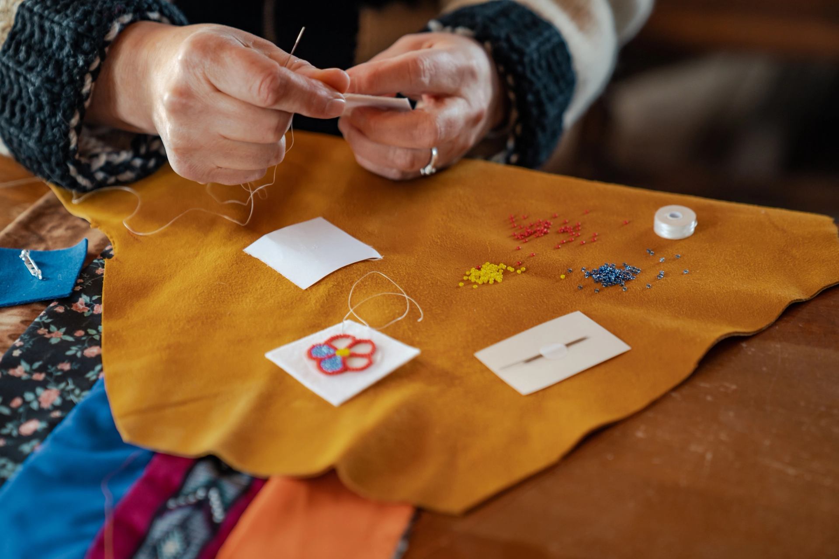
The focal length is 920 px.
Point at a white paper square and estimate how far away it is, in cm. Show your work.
Position in the image: (347, 379)
Opposite edges: (267, 357), (418, 353)
Span in pixels = √((418 - 267)² + (357 - 353)²) = 151 px
Physical span ≈ 7.2 cm
Distance = focal length · physical span / span in pixels = 920 · 7.2 / 151 = 43.9 cm
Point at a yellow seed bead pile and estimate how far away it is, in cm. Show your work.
Position in the image: (488, 274)
Opposite edges: (457, 284), (524, 267)
Span in pixels = √((524 - 457)² + (284 - 267)²) = 69 px
Physical span ≈ 3.7 cm
Distance = focal length · physical span / span in pixels = 920 · 3.7 / 69 = 49.3 cm
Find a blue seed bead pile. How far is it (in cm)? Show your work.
Position in the image: (612, 274)
Opposite edges: (586, 276), (640, 272)
Span in pixels = √((640 - 586)² + (276 - 272)²) = 54 px
Physical span ≈ 3.0 cm
Distance = focal length · physical span / span in pixels = 920 · 3.0 / 54 = 51.1 cm
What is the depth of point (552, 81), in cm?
65.2
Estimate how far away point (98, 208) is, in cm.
56.2
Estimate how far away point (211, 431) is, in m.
0.410
